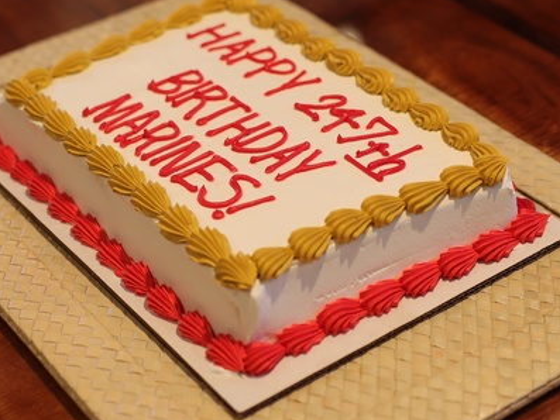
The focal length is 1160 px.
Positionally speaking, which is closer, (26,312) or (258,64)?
(26,312)

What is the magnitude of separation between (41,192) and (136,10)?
33cm

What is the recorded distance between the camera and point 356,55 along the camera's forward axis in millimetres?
985

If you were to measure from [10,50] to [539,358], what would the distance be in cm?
64

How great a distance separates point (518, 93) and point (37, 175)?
17.4 inches

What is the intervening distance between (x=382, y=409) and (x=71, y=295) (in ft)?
0.81

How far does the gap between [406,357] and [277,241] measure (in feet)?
0.39

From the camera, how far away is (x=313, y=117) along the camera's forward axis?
91cm

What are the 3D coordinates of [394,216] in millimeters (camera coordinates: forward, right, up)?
(815, 79, -4)

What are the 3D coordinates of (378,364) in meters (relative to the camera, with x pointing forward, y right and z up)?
(0.79, 0.07, -0.10)

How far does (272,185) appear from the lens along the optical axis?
840 mm

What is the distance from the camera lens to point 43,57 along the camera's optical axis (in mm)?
1122

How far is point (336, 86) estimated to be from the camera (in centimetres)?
95

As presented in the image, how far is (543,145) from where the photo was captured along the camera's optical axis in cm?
101

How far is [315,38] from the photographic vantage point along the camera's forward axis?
1.01 meters

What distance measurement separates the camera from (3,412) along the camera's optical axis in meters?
0.78

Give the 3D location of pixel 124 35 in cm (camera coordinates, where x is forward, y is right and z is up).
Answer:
(106, -14, 16)

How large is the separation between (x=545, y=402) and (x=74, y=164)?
1.28 feet

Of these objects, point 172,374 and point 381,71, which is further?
point 381,71

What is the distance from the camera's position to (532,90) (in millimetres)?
1078

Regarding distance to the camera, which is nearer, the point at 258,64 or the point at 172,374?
the point at 172,374
